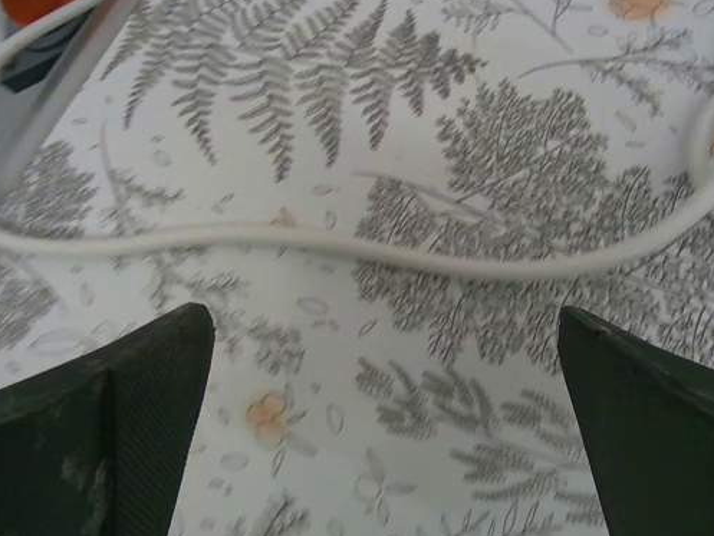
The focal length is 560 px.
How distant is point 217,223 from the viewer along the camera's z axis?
215 millimetres

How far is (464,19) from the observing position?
8.59 inches

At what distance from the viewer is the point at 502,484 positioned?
17.6 cm

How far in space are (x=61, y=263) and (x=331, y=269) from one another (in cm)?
10.8

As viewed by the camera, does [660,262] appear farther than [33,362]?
No

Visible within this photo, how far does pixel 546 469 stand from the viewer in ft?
0.575

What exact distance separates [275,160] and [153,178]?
50 millimetres

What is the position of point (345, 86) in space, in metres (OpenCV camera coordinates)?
(-0.004, -0.072, 0.220)

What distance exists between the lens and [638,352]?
10.5 centimetres

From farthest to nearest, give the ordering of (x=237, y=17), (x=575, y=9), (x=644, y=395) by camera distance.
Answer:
1. (x=237, y=17)
2. (x=575, y=9)
3. (x=644, y=395)

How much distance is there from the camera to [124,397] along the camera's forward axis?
101 millimetres

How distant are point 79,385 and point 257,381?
0.359ft

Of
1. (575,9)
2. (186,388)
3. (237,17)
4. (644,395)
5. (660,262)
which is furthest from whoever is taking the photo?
(237,17)

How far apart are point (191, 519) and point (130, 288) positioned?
8.5 cm

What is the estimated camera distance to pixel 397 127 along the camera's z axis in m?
0.212

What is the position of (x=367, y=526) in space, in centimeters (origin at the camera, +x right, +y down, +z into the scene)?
(0.3, 8.2, 18.1)

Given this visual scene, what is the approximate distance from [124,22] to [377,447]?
0.211m

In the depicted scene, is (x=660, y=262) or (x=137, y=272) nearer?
(x=660, y=262)

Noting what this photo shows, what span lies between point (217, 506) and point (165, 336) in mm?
96

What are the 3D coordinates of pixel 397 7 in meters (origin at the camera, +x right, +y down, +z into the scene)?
(0.016, -0.106, 0.225)

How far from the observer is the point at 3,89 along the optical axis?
0.271 m

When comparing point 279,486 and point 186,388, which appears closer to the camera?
point 186,388

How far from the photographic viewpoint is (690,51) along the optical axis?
19.8 cm
